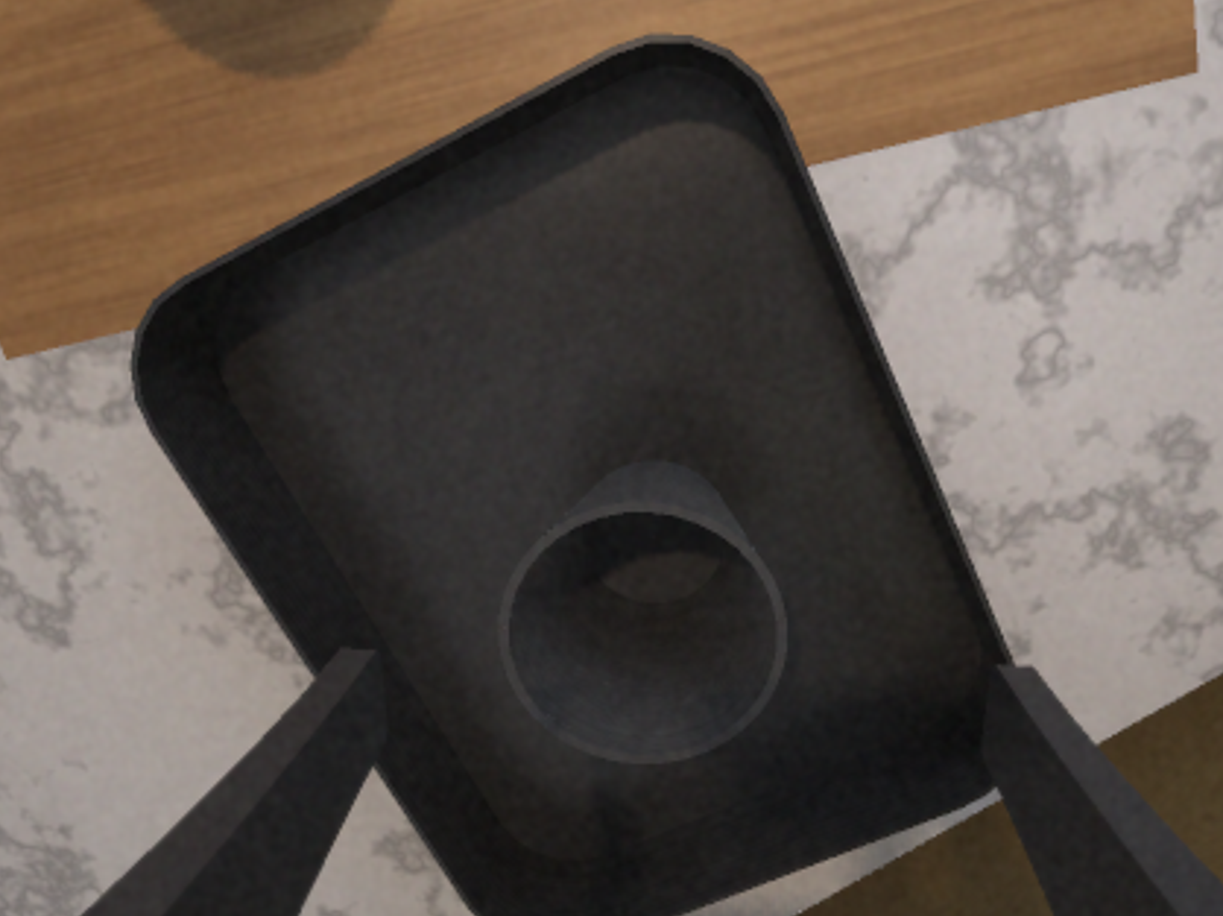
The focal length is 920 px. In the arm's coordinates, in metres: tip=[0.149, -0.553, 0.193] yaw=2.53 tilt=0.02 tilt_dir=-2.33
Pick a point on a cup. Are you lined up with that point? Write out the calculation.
Cup: pixel (645, 621)
Where the gripper would land: (689, 418)
Offset right in the picture ≈ -0.016 m
Offset up in the picture ≈ -0.073 m
Picture right, in the arm's axes = (cos(yaw), sin(yaw)) = (cos(2.53), sin(2.53)) = (-0.819, 0.574)
Picture up, in the arm's axes = (-sin(yaw), cos(yaw)) = (-0.574, -0.819)
Move = offset right × picture right + offset up × picture up = -0.016 × (-0.819, 0.574) + (-0.073) × (-0.574, -0.819) = (0.055, 0.051) m
New position = tip + move = (0.149, -0.553) + (0.055, 0.051) = (0.204, -0.502) m
Distance to move = √(0.055² + 0.051²) = 0.075 m
Lined up (within 0.02 m)? 0.075 ≥ 0.02, so no
